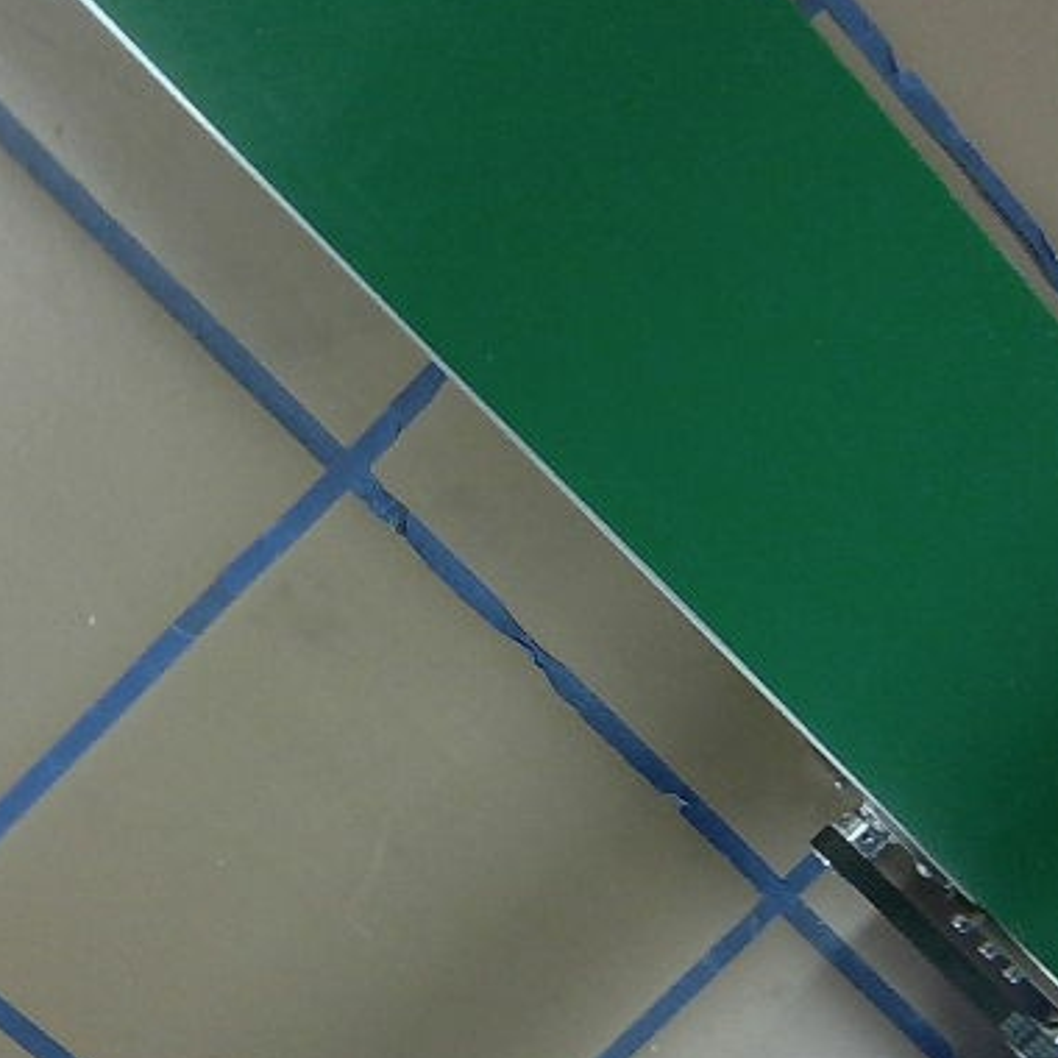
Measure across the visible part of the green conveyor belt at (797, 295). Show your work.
True size ≈ 14.7 cm
Edge pixels: (586, 503), (926, 169)
Apparent size = √((926 − 586)² + (503 − 169)²) = 477 px
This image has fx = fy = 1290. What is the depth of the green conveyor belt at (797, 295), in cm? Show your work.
Depth = focal length × true size ÷ apparent size = 1290 × 14.7 ÷ 477 = 39.8 cm
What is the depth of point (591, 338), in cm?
39.8
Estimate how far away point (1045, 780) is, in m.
0.440
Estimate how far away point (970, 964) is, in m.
0.466
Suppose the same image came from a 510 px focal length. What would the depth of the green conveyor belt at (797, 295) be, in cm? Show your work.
Depth = focal length × true size ÷ apparent size = 510 × 14.7 ÷ 477 = 15.7 cm
